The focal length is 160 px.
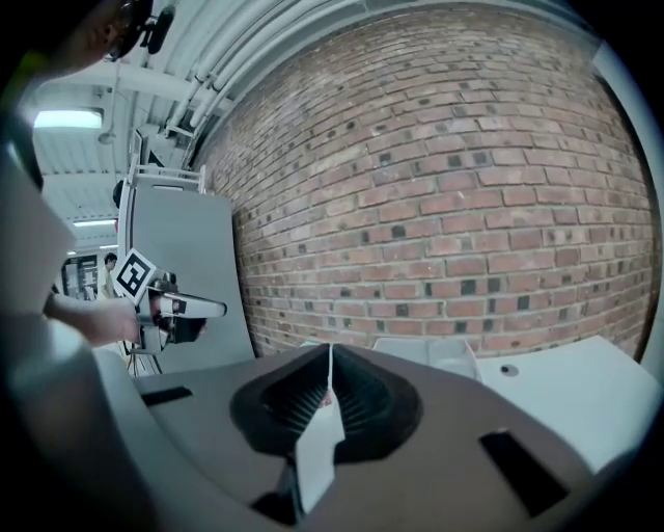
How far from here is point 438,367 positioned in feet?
0.901

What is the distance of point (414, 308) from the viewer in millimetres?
430

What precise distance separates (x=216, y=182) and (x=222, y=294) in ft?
3.144

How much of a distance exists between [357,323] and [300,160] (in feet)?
2.247

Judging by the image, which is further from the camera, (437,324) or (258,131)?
(258,131)

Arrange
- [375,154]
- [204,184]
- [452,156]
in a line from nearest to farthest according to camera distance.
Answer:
[452,156], [375,154], [204,184]

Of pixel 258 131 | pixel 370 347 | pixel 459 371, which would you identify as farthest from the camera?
pixel 258 131

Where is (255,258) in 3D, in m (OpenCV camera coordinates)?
(-0.414, -0.044, 0.777)

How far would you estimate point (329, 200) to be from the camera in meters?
0.530

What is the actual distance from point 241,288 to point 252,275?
0.590 feet

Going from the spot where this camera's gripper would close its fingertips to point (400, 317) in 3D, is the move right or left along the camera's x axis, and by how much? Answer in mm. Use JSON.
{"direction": "right", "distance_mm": 216}

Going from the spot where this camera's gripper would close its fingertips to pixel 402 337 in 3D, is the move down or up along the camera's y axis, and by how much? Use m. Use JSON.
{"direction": "down", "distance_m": 0.175}

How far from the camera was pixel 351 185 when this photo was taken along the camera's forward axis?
0.485 m

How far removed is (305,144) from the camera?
0.555 meters

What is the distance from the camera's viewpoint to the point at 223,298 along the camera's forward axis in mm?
690

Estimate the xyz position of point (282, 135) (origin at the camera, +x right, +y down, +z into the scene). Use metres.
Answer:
(-0.249, -0.638, 0.611)

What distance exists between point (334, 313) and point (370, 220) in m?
0.351

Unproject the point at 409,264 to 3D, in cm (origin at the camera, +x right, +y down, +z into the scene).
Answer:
(21.9, -0.6, 42.8)

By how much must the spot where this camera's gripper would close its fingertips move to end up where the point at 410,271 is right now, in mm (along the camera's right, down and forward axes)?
(230, -38, 322)

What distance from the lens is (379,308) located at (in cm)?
48.4

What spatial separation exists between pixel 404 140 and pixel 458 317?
0.554 meters

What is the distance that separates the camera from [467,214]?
334mm

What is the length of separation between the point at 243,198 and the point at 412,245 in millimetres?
908

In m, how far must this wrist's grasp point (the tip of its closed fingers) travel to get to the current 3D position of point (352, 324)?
0.465

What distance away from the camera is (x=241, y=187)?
2.640 feet

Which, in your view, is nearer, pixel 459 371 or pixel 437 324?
pixel 459 371

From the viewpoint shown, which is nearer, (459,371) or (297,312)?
(459,371)
